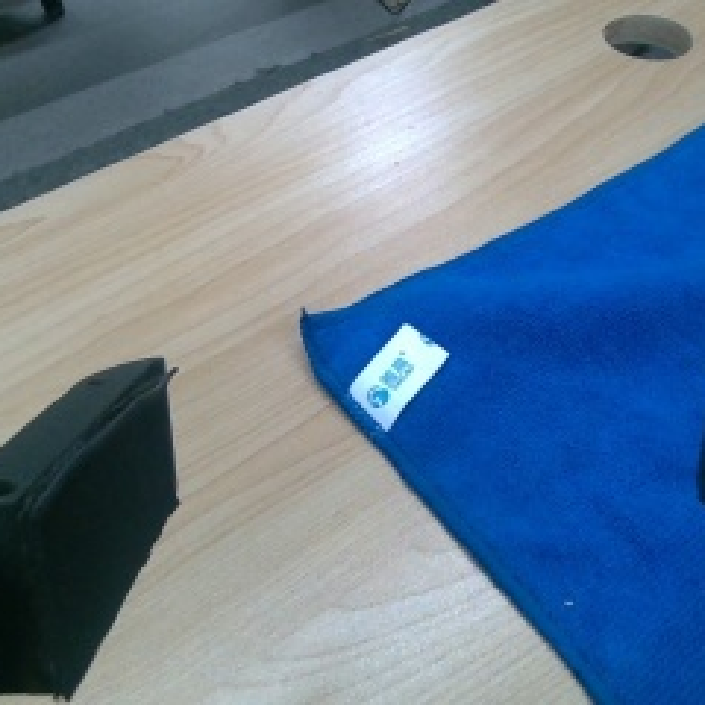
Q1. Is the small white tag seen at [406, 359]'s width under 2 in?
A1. Yep

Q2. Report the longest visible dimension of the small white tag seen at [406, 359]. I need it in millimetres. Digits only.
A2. 34

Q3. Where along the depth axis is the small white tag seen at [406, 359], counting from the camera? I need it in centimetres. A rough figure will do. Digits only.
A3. 23

